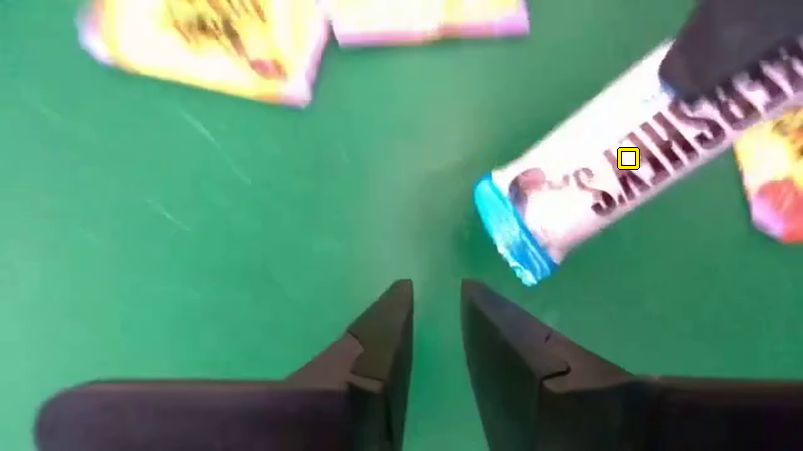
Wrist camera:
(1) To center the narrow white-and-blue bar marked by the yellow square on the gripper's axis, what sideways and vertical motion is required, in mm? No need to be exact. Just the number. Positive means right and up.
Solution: (+46, +38)
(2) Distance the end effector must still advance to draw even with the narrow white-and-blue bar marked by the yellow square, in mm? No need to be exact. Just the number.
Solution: 5
